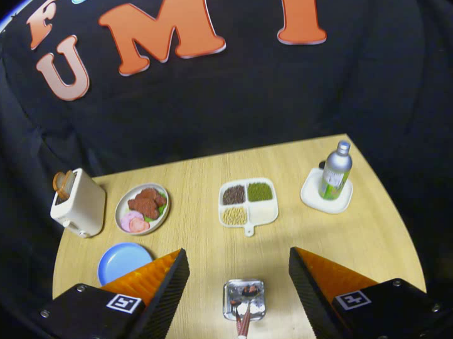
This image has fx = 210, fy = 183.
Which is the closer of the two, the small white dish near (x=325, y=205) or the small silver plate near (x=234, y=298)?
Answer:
the small silver plate
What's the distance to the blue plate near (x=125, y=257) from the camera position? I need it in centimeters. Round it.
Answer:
approximately 46 cm
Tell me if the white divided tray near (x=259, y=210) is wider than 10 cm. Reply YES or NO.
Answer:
YES
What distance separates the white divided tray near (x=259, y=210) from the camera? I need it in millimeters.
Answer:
approximately 519 mm
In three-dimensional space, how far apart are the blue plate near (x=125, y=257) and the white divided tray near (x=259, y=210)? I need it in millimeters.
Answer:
approximately 407 mm
